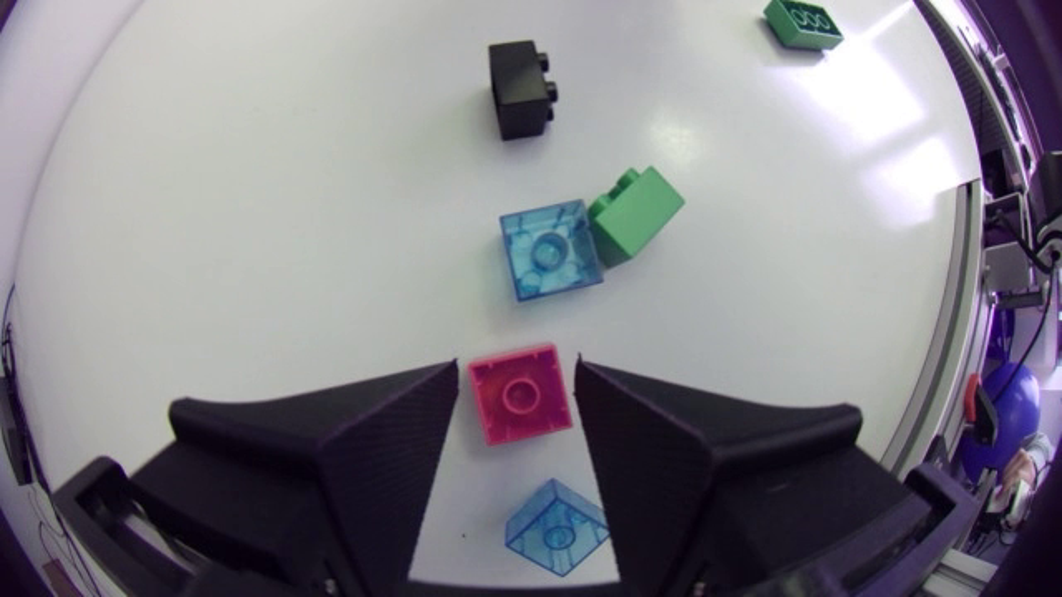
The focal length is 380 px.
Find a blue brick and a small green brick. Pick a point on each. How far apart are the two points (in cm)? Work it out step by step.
Blue brick: at (555, 266), depth: about 13.4 cm
Small green brick: at (636, 208), depth: about 12.6 cm
Offset in the image plane: about 3.5 cm
Depth offset = 13.4 - 12.6 = 0.8 cm
Distance = sqrt(offset in the image plane^2 + depth offset^2) = sqrt(3.5^2 + 0.8^2) = 3.6 cm
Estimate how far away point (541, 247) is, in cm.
13.6
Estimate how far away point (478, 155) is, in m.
0.160
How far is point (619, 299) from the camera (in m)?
0.153
